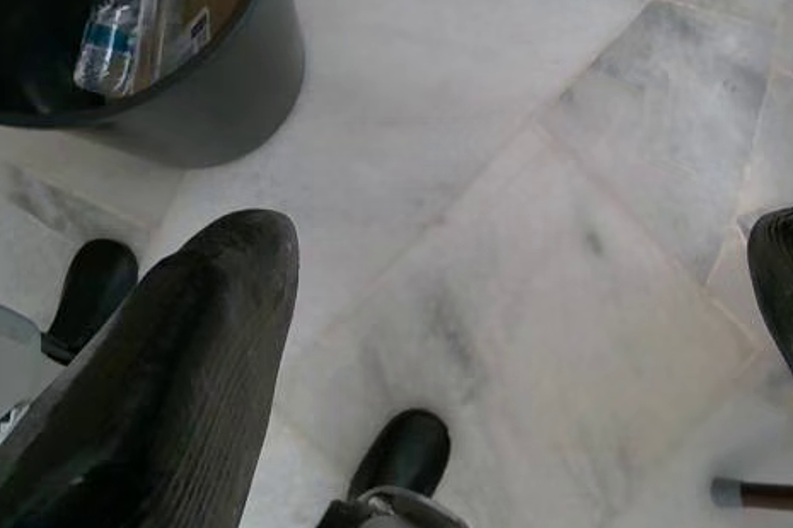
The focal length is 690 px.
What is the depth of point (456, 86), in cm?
71.0
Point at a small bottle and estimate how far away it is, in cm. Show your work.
Pixel: (106, 60)
Endpoints: (88, 23), (134, 32)
Span in the image = √((134 − 88)² + (32 − 23)²) = 47 px
Physical span ≈ 4.5 cm
Depth = focal length × physical span ÷ span in the image = 690 × 4.5 ÷ 47 = 66.1 cm
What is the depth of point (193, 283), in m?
0.072
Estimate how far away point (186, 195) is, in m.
0.693
